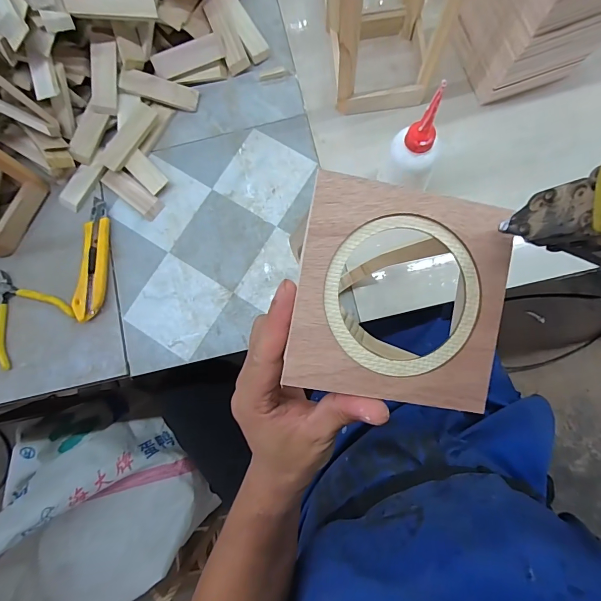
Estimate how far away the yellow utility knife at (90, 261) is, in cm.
48.2
